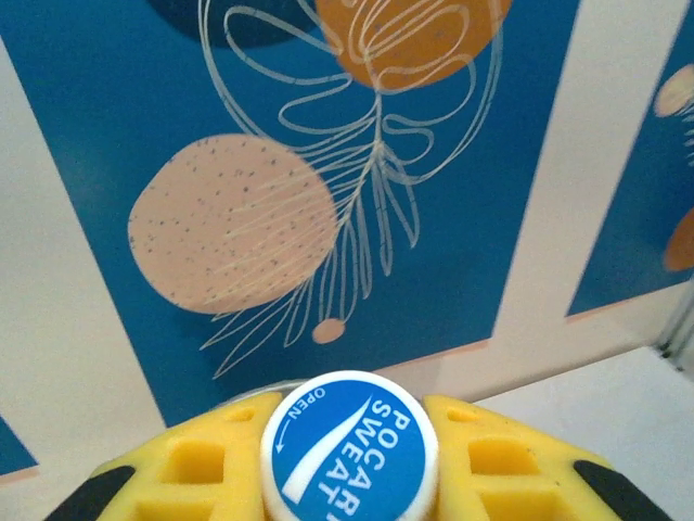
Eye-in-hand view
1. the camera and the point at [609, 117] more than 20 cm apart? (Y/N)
Y
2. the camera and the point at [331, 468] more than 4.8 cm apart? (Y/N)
Y
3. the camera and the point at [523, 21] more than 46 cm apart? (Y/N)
N
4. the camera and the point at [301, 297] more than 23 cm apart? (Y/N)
Y
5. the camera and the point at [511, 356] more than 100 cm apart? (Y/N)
N
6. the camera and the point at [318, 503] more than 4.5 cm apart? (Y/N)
Y
